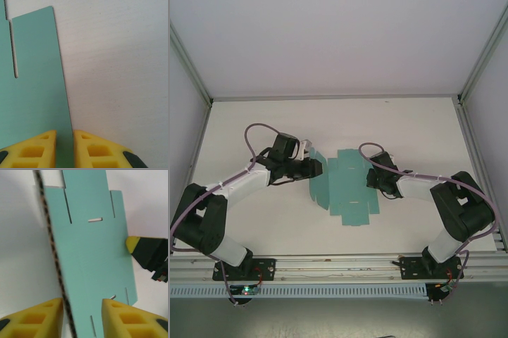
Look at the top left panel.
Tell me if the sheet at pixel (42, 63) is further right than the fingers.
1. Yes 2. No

2.

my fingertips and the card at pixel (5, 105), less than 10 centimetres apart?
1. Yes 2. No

1.

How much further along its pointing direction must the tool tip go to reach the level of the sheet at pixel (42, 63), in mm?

23 millimetres

